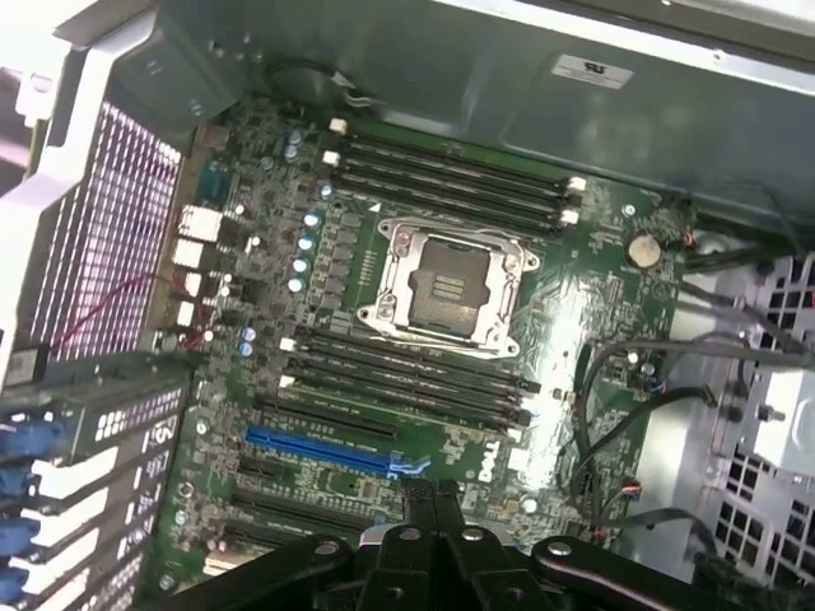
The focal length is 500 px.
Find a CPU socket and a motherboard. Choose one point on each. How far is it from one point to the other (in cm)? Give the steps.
CPU socket: pixel (451, 279), depth ≈ 31.8 cm
Motherboard: pixel (400, 289), depth ≈ 31.6 cm
Offset across the image ≈ 3.3 cm
Depth offset = 31.8 - 31.6 = 0.2 cm
Straight-line distance = sqrt(offset across the image^2 + depth offset^2) = sqrt(3.3^2 + 0.2^2) = 3.3 cm
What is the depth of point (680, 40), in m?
0.17
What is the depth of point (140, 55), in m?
0.19
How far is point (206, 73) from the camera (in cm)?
23.4
